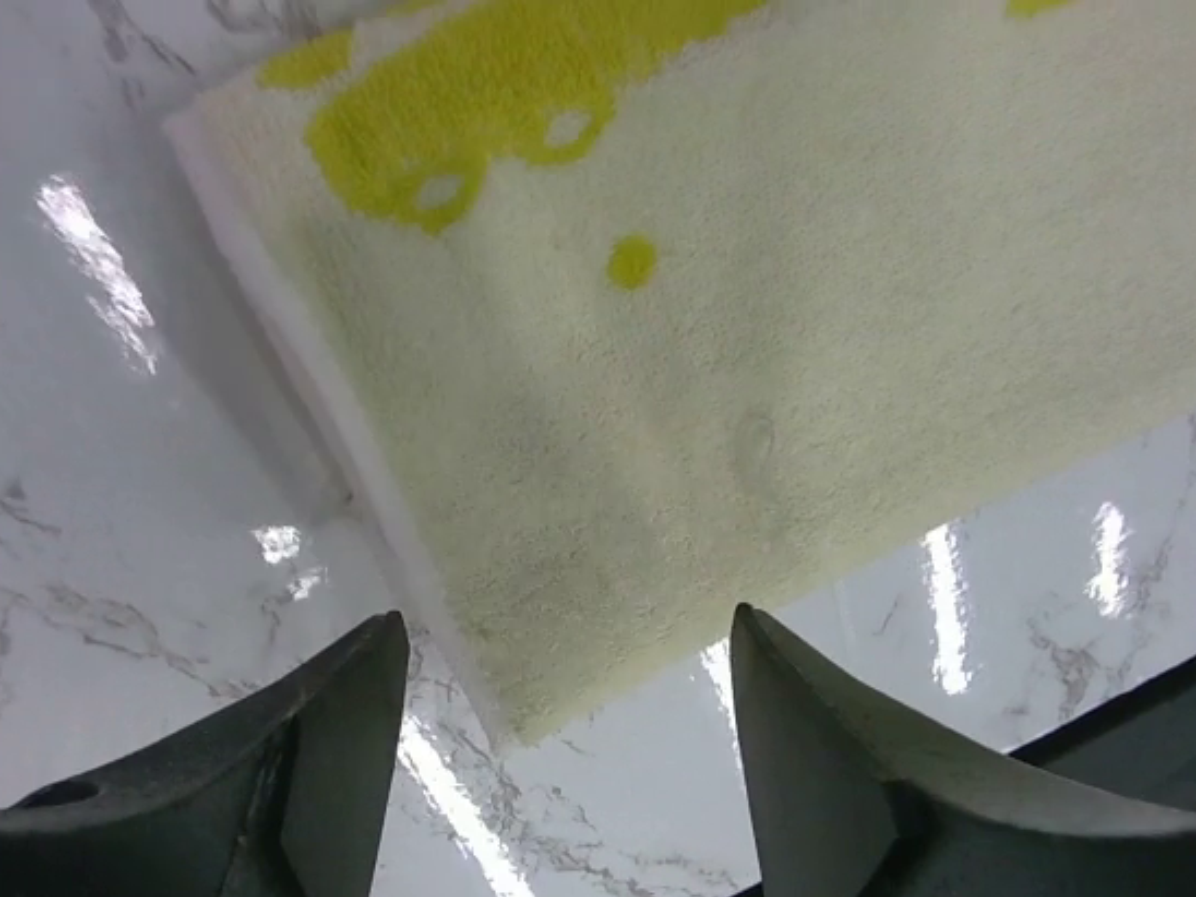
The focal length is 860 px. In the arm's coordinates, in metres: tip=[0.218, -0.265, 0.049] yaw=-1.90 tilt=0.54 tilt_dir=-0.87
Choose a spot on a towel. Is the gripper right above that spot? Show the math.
Towel: at (664, 306)
Going straight down, the gripper lands at: (533, 579)
Gap right in the picture ≈ 0.025 m
Gap up in the picture ≈ 0.051 m
Picture right, in the arm's axes = (cos(yaw), sin(yaw)) = (cos(-1.90), sin(-1.90)) = (-0.323, -0.946)
Picture up, in the arm's axes = (-sin(yaw), cos(yaw)) = (0.946, -0.323)
Move = gap right × picture right + gap up × picture up = 0.025 × (-0.323, -0.946) + 0.051 × (0.946, -0.323) = (0.040, -0.040) m
Target = tip + move = (0.218, -0.265) + (0.040, -0.040) = (0.258, -0.305) m
Length of the move = √(0.040² + (-0.040)²) = 0.057 m
Lined up (within 0.02 m)? 0.057 ≥ 0.02, so no
